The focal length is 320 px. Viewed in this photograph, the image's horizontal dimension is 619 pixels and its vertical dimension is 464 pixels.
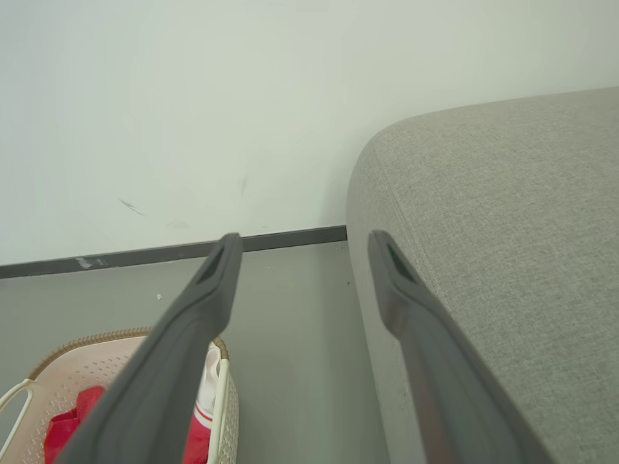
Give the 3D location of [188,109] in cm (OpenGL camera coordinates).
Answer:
(-19.9, 20.2, -51.3)

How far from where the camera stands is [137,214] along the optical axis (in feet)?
2.15

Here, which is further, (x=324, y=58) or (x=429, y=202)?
(x=324, y=58)

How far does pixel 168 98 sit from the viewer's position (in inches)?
19.63

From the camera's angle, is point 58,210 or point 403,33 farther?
point 58,210

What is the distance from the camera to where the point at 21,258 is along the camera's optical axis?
731mm

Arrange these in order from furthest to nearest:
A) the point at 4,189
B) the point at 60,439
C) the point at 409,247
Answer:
the point at 4,189, the point at 60,439, the point at 409,247

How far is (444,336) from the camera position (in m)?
0.07

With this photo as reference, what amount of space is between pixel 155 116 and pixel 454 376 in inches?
22.81

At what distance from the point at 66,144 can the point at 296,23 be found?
45.3 centimetres

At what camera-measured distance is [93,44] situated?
44.0cm

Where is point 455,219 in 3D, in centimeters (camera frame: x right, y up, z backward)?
(11.5, 1.0, -26.0)

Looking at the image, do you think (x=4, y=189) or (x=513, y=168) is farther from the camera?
(x=4, y=189)

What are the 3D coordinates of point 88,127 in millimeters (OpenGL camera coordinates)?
(-384, 183, -524)

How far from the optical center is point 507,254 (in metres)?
0.22

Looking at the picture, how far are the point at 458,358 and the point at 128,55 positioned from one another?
56.9 cm

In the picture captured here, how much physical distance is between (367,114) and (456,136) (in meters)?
0.22

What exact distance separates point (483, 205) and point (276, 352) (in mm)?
420

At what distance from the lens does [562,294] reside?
7.54 inches

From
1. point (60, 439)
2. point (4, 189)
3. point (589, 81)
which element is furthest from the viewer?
point (4, 189)

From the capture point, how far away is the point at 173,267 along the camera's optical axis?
2.386ft

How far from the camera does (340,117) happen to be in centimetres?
53.3

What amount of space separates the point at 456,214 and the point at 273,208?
0.44m
